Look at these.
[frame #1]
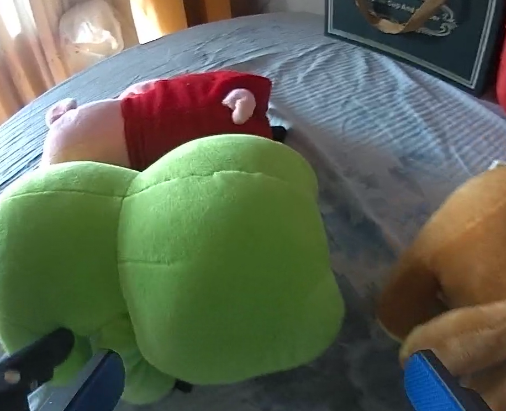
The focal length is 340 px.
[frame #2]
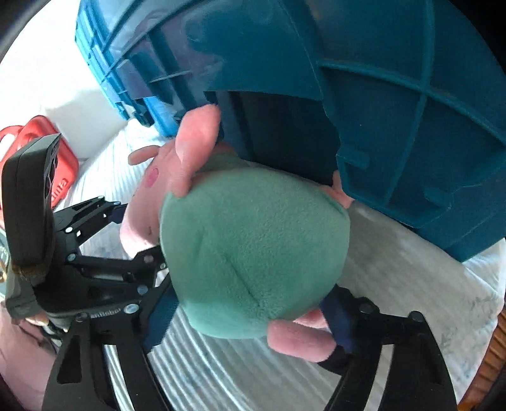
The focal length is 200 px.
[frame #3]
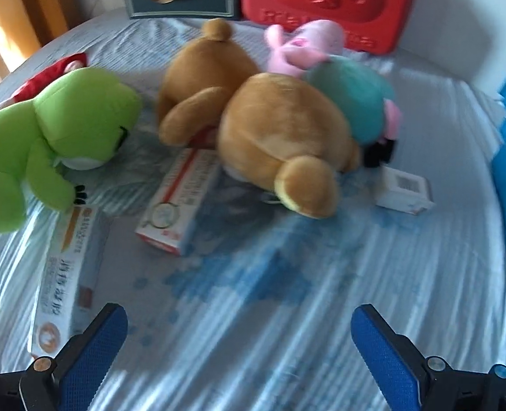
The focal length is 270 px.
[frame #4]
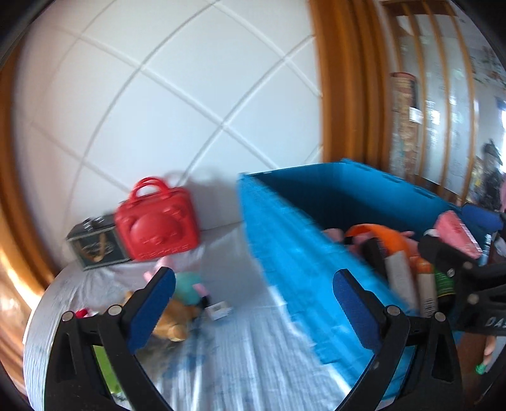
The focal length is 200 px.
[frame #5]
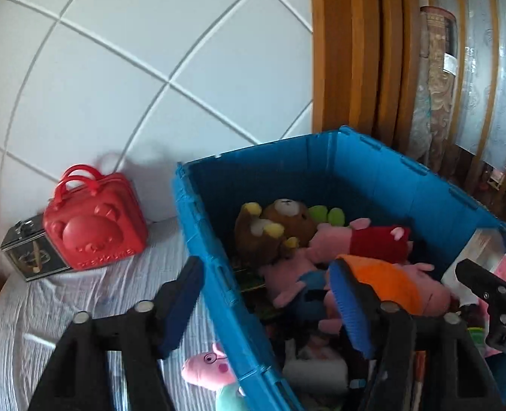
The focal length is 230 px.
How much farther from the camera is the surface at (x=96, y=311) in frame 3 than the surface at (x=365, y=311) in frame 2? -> 12.3 centimetres.
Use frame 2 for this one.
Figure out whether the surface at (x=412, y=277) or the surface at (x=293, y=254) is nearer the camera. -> The surface at (x=293, y=254).
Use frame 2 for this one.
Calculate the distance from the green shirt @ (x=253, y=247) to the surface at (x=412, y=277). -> 13.4 centimetres.
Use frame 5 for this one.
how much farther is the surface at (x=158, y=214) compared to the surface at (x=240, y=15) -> 25.1 centimetres.
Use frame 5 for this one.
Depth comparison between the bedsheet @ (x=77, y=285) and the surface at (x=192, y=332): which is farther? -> The bedsheet @ (x=77, y=285).
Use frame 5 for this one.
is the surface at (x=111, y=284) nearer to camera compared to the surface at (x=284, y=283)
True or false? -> False.
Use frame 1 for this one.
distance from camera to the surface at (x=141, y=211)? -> 13.1 centimetres.
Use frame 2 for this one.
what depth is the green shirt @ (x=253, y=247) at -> 8.1 centimetres.
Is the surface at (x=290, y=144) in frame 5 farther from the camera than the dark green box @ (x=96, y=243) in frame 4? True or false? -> False.
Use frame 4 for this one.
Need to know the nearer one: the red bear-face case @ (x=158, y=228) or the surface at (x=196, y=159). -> The red bear-face case @ (x=158, y=228).
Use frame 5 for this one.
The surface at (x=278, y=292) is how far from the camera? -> 34.4 centimetres.
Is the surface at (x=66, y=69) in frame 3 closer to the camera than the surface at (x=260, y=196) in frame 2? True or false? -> False.
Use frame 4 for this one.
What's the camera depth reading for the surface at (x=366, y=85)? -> 66.1 centimetres.
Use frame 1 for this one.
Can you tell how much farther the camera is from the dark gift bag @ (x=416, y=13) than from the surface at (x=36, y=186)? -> 21.3 centimetres.
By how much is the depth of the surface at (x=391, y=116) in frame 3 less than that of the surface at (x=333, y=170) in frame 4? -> 40.1 centimetres.
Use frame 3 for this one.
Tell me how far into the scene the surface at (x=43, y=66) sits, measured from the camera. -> 40.7 centimetres.
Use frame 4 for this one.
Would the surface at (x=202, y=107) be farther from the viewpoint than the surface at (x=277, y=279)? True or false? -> True.
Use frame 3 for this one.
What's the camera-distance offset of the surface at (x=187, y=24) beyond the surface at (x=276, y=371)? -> 26.9 centimetres.
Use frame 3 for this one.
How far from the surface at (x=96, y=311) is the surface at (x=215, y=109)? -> 19.4 centimetres.
